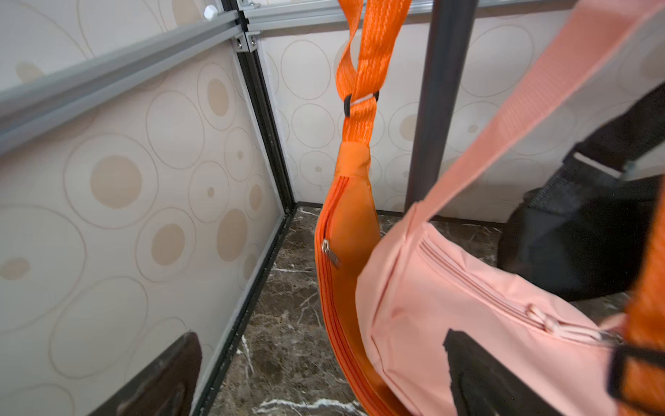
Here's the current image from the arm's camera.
Prompt: How far off is the spot at pixel (218, 213) from whoever took this picture?
Response: 456 millimeters

Prompt: Please report the distance between the lens and the spot at pixel (61, 114).
Response: 203 millimeters

Prompt: Give the 3D distance separating the spot at pixel (317, 379) and the spot at pixel (105, 173).
Response: 405 millimeters

Prompt: Say the depth of the spot at pixel (105, 173).
Response: 263 millimeters

